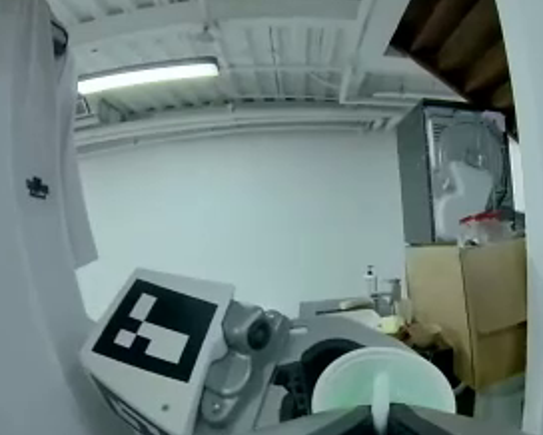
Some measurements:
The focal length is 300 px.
Which is closest to the camera between the point at 228,86 and the handle near 382,404?

The handle near 382,404.

i need the depth for the point at 528,200

0.64 metres.

which is deeper the point at 444,300 or the point at 416,88

The point at 416,88.

How far does the camera sit from the point at 320,106?

3.54 metres.

How long would a straight line from the point at 140,224 to the handle near 382,404 be?

4.49 metres.

